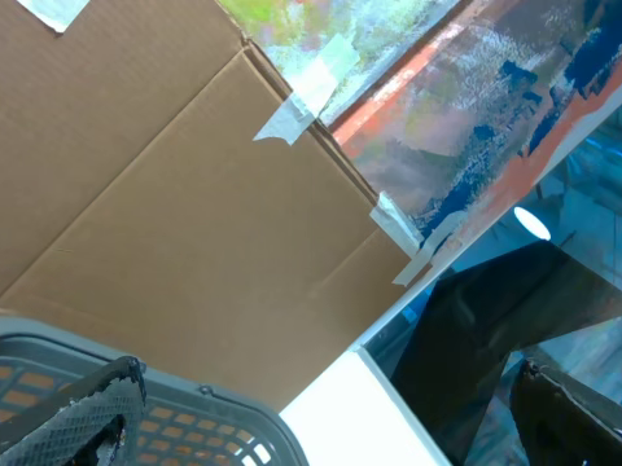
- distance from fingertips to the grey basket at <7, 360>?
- 15.0 inches
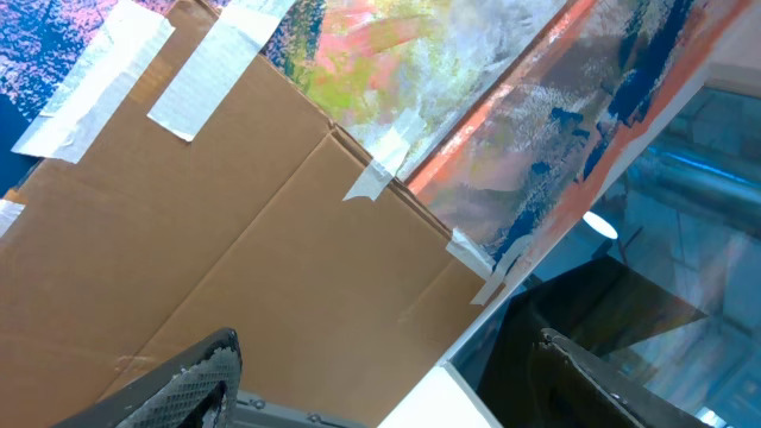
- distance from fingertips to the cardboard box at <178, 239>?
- 17.4 inches
